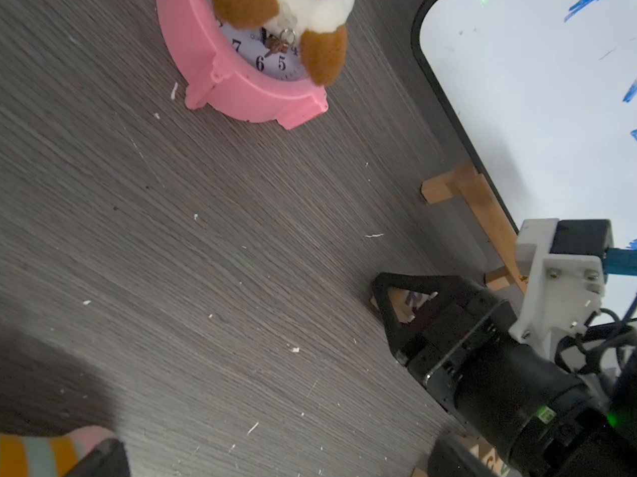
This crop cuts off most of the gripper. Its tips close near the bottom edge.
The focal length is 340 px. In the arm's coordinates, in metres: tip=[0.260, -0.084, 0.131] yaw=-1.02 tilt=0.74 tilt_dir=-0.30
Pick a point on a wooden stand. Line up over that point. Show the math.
Wooden stand: pixel (462, 181)
Where the gripper would land: (151, 363)
Gap right in the picture ≈ 0.237 m
Gap up in the picture ≈ 0.116 m
Picture right, in the arm's axes = (cos(yaw), sin(yaw)) = (cos(-1.02), sin(-1.02)) = (0.523, -0.852)
Picture up, in the arm's axes = (-sin(yaw), cos(yaw)) = (0.852, 0.523)
Move = gap right * picture right + gap up * picture up = 0.237 * (0.523, -0.852) + 0.116 * (0.852, 0.523) = (0.223, -0.141) m
Goal = tip + move = (0.260, -0.084) + (0.223, -0.141) = (0.483, -0.225) m
Distance to move = sqrt(0.223^2 + (-0.141)^2) = 0.264 m
Lined up to begin with (within 0.02 m)? 0.264 >= 0.02, so no
